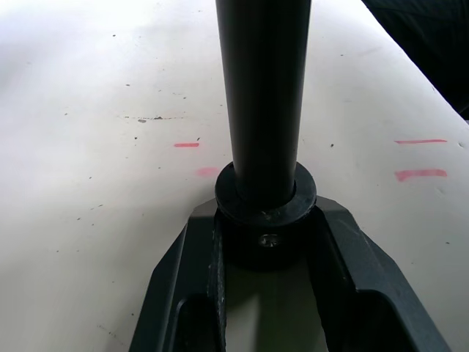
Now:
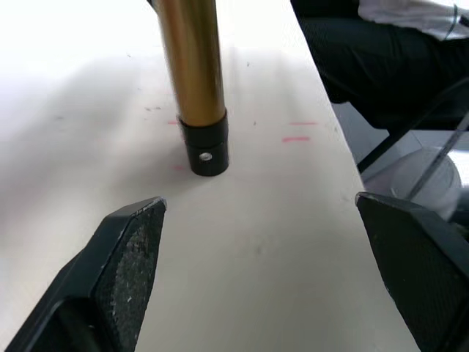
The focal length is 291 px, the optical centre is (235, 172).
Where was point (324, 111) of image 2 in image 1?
[445, 116]
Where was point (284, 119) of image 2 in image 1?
[384, 134]
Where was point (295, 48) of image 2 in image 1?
[354, 16]
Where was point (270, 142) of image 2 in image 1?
[377, 183]
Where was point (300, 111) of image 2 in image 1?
[403, 117]
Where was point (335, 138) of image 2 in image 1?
out of view
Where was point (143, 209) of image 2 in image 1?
on the gripper
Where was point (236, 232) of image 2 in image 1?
out of view
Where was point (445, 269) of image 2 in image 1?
on the gripper
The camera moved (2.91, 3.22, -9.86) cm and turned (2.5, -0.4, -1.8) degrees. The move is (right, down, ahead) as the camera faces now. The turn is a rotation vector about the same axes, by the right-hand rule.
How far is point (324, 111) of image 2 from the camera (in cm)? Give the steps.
Match in image 1: (445, 116)
Lens distortion: small
With the camera's turn undone = (445, 116) rotated by (-2.5, 0.4, 1.8) degrees = (448, 135)
Shift in x = 448 − 324 = 124 px
Pixels from centre = 448 − 235 = 213 px
Depth = (focal length × move right − pixels from centre × move ahead) / shift = (291 × 2.91 − 213 × (-9.86)) / 124 = (846.81 − (-2100.18)) / 124 = 2946.99 / 124 = 23.8 cm
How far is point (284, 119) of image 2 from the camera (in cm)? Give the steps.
Match in image 1: (384, 134)
Lens distortion: small
With the camera's turn undone = (384, 134) rotated by (-2.5, 0.4, 1.8) degrees = (387, 151)
Shift in x = 387 − 284 = 103 px
Pixels from centre = 387 − 235 = 152 px
Depth = (focal length × move right − pixels from centre × move ahead) / shift = (291 × 2.91 − 152 × (-9.86)) / 103 = (846.81 − (-1498.72)) / 103 = 2345.53 / 103 = 22.8 cm
